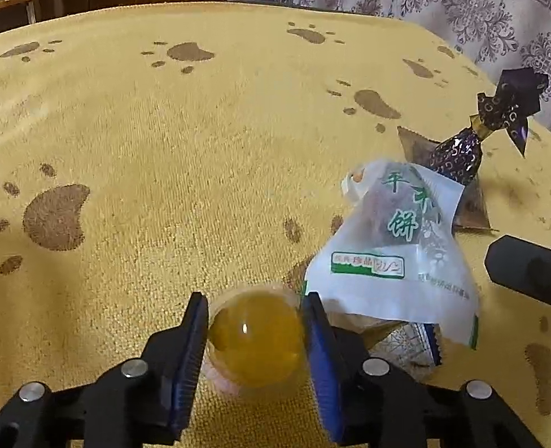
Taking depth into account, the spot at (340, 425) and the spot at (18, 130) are 237mm apart.
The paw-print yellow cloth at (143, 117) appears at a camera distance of 206mm.
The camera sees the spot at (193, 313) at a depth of 104mm.
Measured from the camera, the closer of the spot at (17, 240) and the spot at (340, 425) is the spot at (340, 425).
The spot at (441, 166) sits 191mm from the camera.
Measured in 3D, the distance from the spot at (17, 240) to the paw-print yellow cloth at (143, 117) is 113mm.
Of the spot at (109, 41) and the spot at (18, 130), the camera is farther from the spot at (109, 41).
